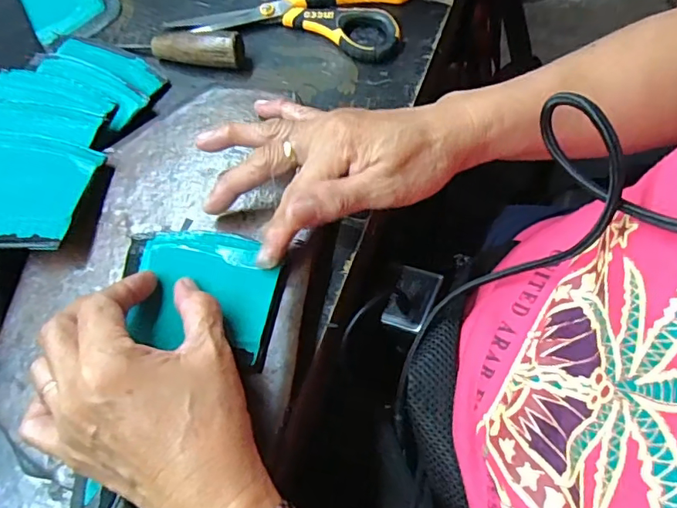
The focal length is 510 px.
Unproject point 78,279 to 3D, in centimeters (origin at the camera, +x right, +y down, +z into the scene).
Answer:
(-15.9, 1.5, 32.6)

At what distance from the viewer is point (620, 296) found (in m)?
0.202

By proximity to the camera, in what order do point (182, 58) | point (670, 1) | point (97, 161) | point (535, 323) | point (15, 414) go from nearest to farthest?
1. point (535, 323)
2. point (15, 414)
3. point (97, 161)
4. point (182, 58)
5. point (670, 1)

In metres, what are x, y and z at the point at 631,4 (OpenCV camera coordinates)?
(0.806, -0.688, 1.352)

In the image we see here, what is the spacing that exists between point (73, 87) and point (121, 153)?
7.0 cm

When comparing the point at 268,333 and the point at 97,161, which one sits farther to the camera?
the point at 97,161

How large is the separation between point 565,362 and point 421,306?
149mm

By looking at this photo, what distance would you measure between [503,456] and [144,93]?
34.7cm

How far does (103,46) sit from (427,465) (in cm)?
39.3

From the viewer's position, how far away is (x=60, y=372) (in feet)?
0.834

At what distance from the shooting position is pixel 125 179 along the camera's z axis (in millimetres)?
353

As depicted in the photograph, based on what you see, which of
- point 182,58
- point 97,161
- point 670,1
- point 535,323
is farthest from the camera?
point 670,1

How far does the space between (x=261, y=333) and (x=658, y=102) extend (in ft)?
0.914

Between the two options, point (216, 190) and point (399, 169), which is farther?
point (216, 190)

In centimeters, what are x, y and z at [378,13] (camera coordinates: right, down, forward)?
(3.3, -19.2, 40.8)

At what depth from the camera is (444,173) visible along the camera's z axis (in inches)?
11.49

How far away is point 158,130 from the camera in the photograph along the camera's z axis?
36.7cm

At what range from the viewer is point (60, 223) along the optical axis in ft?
1.049

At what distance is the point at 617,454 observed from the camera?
17.9 cm

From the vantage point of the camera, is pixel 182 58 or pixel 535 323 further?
pixel 182 58

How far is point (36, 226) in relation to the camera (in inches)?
12.43

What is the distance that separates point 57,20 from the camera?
1.416 feet
